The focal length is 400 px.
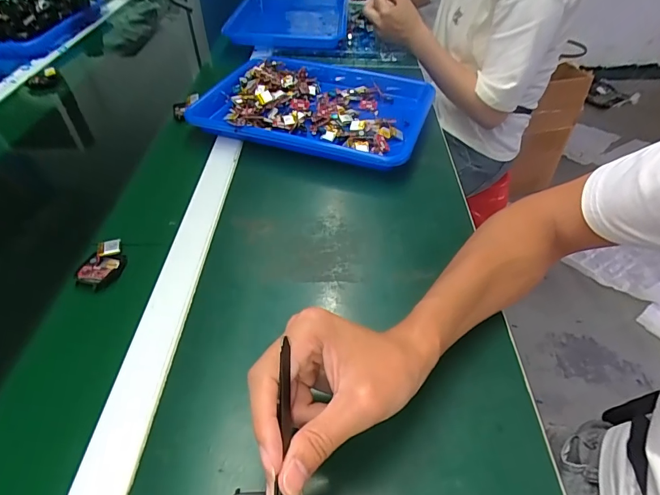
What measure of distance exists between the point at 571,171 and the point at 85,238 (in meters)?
1.960

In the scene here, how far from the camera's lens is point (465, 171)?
2.938 ft

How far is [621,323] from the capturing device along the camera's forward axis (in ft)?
3.944

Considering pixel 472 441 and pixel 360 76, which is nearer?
pixel 472 441

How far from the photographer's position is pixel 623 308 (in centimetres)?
121.6

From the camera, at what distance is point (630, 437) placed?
1.406 feet

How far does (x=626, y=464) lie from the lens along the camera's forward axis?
40.4cm

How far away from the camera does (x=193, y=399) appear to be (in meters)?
0.324

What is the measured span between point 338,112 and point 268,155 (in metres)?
0.131

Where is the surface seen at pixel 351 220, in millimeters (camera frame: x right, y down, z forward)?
(26, -32, 475)

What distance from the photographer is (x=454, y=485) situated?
281mm

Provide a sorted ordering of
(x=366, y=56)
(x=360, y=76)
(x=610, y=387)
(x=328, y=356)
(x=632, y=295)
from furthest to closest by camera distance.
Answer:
(x=632, y=295) > (x=610, y=387) > (x=366, y=56) > (x=360, y=76) > (x=328, y=356)

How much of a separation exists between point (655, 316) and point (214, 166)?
131.9 cm

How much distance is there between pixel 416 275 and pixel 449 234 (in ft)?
0.237

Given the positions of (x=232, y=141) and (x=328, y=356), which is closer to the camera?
(x=328, y=356)

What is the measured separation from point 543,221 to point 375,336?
0.226 m

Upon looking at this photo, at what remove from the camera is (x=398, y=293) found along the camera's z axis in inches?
15.75

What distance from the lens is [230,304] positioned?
0.388 m

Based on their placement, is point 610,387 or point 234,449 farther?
point 610,387

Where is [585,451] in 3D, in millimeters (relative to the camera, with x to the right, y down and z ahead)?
(289, 230, 457)

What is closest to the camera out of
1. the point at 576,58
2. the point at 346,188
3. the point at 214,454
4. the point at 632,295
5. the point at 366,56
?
the point at 214,454

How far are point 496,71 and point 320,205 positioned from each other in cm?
47.6

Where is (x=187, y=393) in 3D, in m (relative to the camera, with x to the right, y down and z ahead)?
(-0.115, 0.118, 0.327)
